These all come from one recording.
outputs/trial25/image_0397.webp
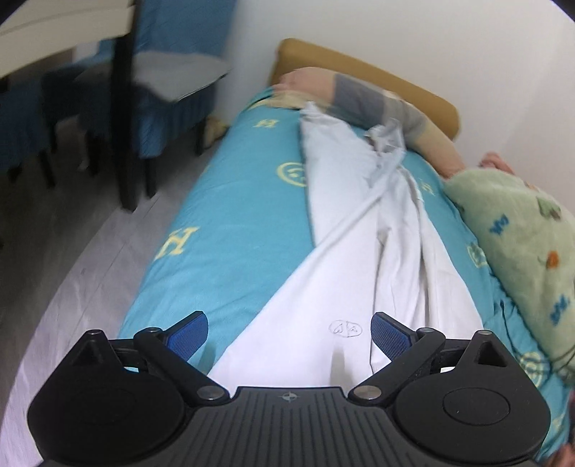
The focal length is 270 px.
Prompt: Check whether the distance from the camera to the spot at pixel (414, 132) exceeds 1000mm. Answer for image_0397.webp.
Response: Nope

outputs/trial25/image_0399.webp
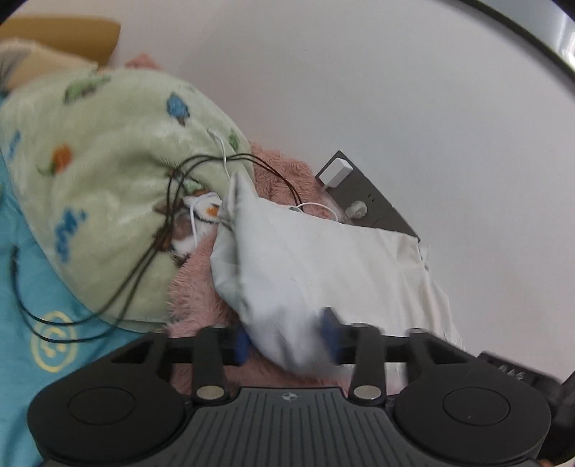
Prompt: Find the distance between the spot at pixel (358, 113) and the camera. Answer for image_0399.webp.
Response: The spot at pixel (358, 113) is at a depth of 537mm.

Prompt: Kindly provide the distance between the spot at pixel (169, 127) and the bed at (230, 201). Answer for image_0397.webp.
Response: In the real scene, the spot at pixel (169, 127) and the bed at (230, 201) are separated by 636mm, point to point.

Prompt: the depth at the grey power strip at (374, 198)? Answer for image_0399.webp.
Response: Measured from the camera, the grey power strip at (374, 198) is 522mm away.

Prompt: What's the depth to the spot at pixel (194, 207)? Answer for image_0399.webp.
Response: The depth at the spot at pixel (194, 207) is 337mm.

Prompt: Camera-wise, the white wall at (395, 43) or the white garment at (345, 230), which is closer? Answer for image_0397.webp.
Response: Weighing the white wall at (395, 43) against the white garment at (345, 230) for camera distance, the nearer is the white garment.

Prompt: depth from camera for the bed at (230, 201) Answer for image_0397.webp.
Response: The distance between the lens and the bed at (230, 201) is 322mm.

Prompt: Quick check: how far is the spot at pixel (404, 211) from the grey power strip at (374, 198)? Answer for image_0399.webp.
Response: The Euclidean distance from the spot at pixel (404, 211) to the grey power strip at (374, 198) measures 70mm.

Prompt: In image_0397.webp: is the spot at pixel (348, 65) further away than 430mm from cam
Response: Yep

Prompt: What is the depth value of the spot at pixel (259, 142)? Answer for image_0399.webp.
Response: Measured from the camera, the spot at pixel (259, 142) is 691mm away.

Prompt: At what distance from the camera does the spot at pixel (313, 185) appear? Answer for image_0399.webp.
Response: From where the picture was taken, the spot at pixel (313, 185) is about 589mm away.

